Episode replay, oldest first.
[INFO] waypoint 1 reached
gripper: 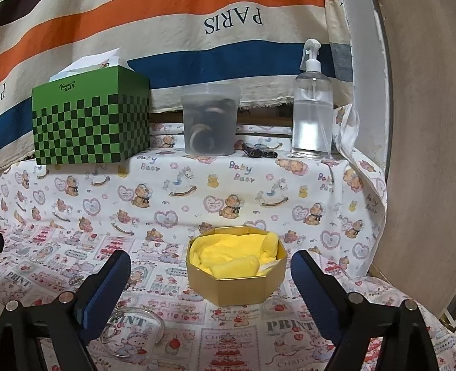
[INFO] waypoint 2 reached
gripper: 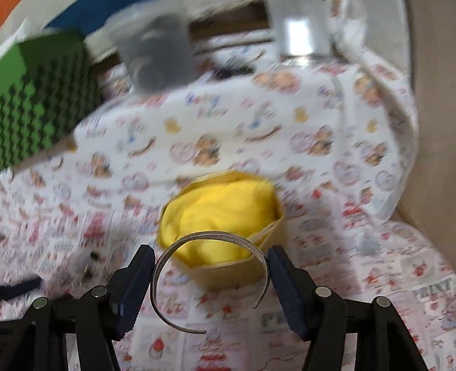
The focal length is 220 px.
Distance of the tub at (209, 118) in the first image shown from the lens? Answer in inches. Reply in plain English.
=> The tub at (209, 118) in the first image shown sits about 12 inches away.
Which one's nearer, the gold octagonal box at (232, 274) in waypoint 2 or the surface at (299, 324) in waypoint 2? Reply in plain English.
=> The surface at (299, 324) in waypoint 2 sits closer.
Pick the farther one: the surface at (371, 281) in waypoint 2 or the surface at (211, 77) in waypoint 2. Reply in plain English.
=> That's the surface at (211, 77) in waypoint 2.
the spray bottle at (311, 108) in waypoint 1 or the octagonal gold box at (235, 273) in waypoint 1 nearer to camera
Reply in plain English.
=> The octagonal gold box, by the look of it.
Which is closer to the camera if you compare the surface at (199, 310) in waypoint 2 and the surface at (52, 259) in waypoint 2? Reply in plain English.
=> The surface at (199, 310) in waypoint 2 is nearer.
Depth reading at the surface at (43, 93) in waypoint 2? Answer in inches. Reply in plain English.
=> That's 6 inches.
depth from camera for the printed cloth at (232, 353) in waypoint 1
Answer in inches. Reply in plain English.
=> Somewhere near 6 inches.
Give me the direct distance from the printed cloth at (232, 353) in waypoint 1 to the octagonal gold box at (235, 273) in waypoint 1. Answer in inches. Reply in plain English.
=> Estimated: 3 inches.
